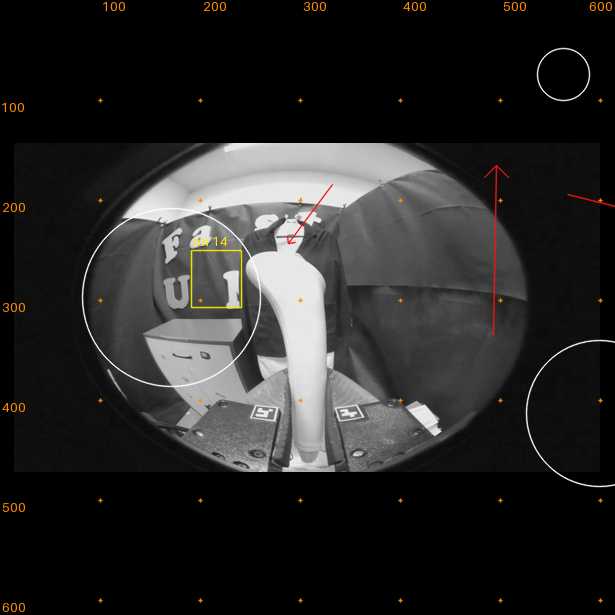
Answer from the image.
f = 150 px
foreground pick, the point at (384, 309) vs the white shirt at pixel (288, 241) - the white shirt at pixel (288, 241)
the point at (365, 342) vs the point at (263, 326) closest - the point at (263, 326)
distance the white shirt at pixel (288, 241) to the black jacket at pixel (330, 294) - 0.293 metres
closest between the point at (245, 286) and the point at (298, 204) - the point at (245, 286)
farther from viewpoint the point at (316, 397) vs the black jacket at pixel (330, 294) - the black jacket at pixel (330, 294)
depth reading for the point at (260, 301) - 0.512 metres
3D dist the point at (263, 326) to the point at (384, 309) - 0.582 metres
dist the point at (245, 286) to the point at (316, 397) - 0.543 metres
